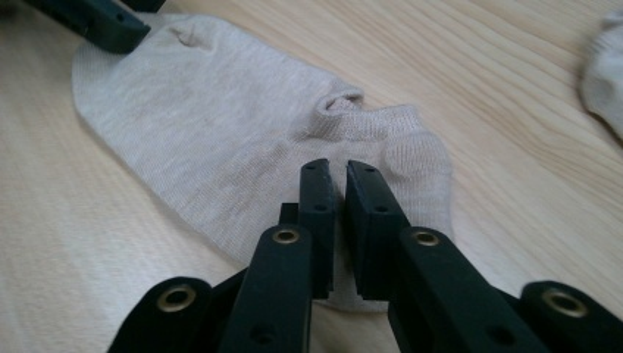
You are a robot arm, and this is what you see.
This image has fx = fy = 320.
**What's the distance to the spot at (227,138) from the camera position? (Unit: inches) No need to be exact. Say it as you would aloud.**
four inches

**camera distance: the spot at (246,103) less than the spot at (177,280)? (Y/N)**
N

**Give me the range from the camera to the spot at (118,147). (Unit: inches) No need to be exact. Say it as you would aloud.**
five inches

